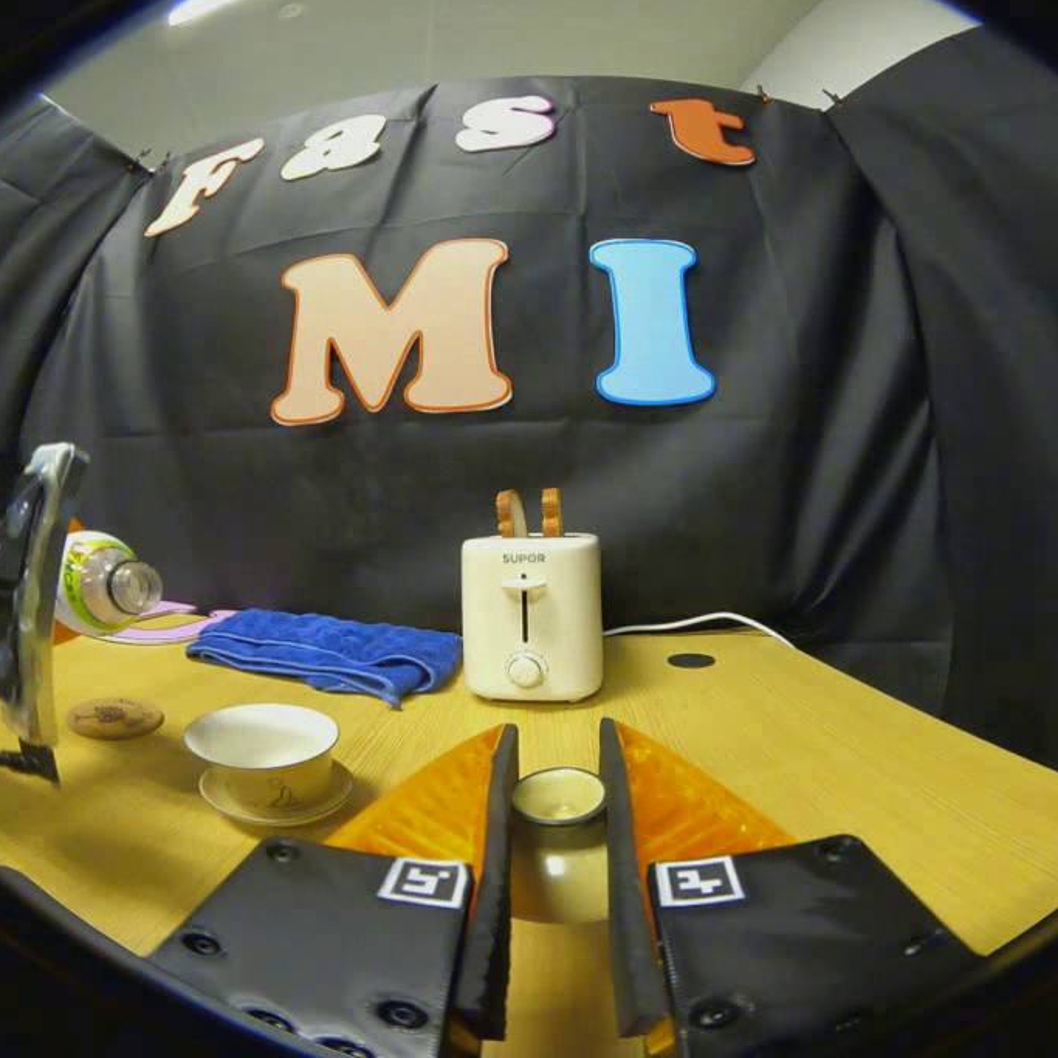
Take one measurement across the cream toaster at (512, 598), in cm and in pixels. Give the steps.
Actual size ≈ 13.9 cm
Endpoints: (460, 600), (601, 596)
Size in pixels = √((601 - 460)² + (600 - 596)²) = 141 px
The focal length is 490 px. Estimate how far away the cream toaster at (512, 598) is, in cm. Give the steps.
Depth = focal length · actual size / size in pixels = 490 · 13.9 / 141 = 48.3 cm
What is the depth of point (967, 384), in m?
0.548
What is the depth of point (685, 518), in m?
0.708
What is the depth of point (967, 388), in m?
0.548
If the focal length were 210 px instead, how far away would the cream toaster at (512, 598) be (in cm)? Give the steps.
Depth = focal length · actual size / size in pixels = 210 · 13.9 / 141 = 20.7 cm
